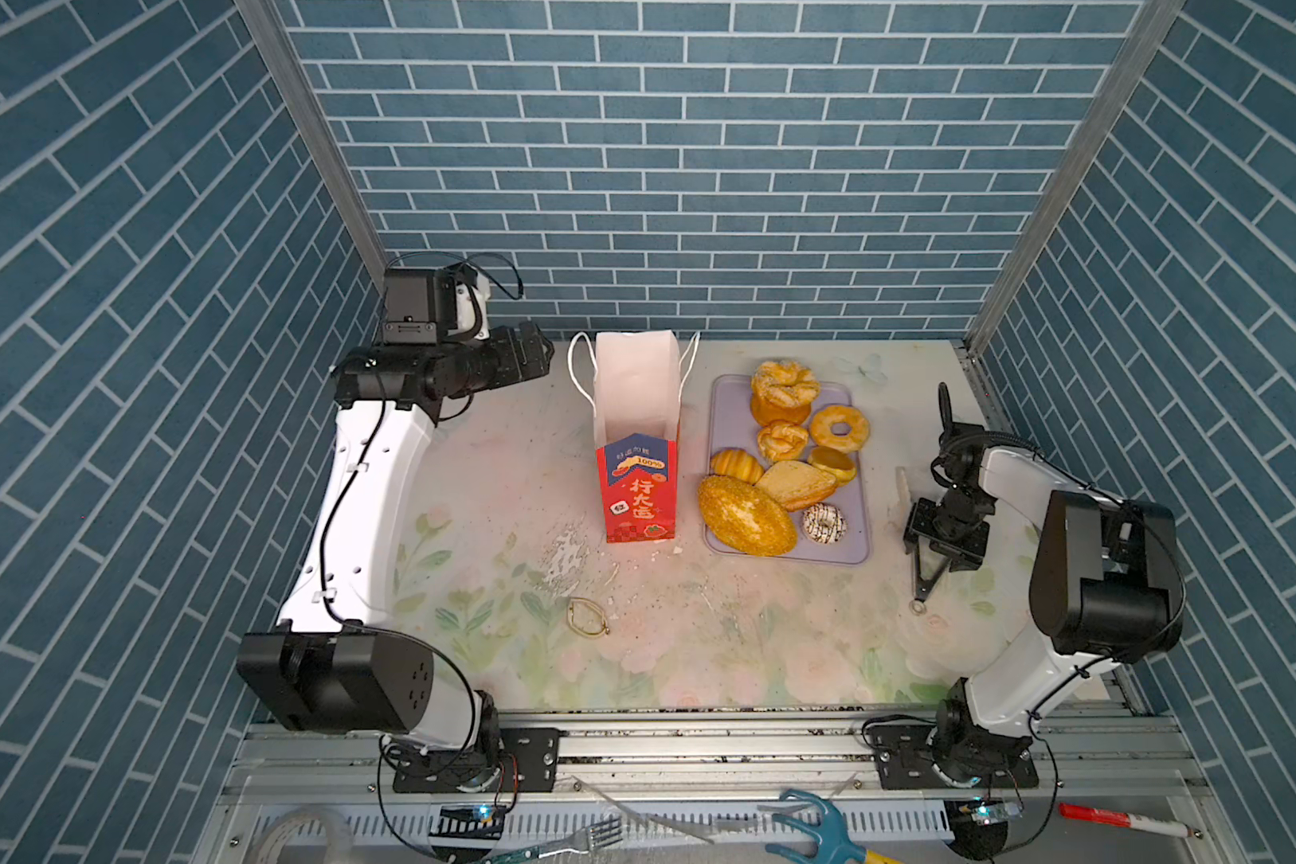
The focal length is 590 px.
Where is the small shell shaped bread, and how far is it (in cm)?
(778, 439), 103.5 cm
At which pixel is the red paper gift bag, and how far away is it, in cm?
(637, 369), 94.4 cm
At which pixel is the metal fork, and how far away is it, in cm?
(597, 835), 69.7 cm
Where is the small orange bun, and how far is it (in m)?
(832, 460), 1.005 m
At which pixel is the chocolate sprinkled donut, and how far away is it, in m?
(822, 523), 0.949 m
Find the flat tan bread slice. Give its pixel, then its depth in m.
(796, 485), 0.966 m
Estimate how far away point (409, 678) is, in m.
0.452
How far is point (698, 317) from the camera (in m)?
1.236
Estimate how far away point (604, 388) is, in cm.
97.9
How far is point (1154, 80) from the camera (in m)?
0.833
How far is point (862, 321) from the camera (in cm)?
125.3
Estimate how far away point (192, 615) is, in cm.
68.6
